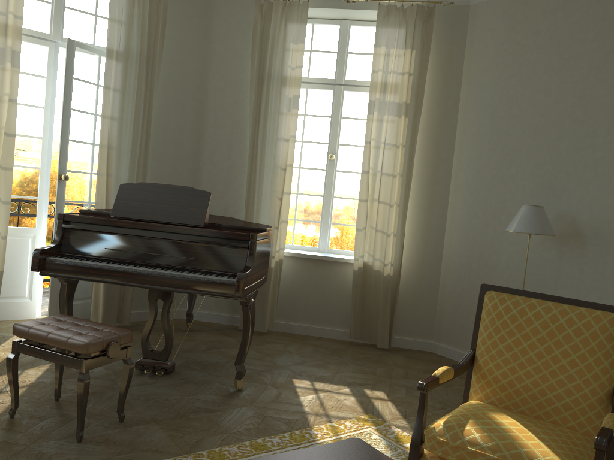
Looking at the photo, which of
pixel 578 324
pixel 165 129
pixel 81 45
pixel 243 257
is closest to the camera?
pixel 578 324

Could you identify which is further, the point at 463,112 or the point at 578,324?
the point at 463,112

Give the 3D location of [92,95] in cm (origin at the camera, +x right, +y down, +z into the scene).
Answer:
(-209, -132, 520)

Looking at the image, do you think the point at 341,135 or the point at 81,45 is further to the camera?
the point at 341,135

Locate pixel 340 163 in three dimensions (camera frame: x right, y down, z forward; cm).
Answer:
(36, -73, 582)

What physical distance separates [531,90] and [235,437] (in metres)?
3.77

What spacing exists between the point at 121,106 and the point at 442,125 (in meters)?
3.13

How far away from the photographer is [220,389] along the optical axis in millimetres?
3841

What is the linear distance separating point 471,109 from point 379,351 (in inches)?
100.0

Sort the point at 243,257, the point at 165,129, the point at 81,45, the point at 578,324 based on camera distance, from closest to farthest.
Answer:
the point at 578,324
the point at 243,257
the point at 81,45
the point at 165,129

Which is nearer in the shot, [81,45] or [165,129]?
[81,45]

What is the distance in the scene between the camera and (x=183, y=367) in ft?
13.9

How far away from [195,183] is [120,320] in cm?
161

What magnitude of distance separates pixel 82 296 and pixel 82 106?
6.13 ft

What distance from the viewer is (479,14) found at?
5.16 meters

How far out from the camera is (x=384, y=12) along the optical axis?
520 cm

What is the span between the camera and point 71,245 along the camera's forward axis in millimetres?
3872

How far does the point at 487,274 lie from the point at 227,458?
3.10 meters

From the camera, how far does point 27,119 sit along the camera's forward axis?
5.03 metres

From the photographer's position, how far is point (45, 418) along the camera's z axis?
3.12 m

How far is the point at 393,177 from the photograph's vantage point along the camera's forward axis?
206 inches

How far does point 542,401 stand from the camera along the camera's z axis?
2379mm

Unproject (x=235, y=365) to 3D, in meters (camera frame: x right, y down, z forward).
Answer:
(-0.51, 0.98, 3.84)
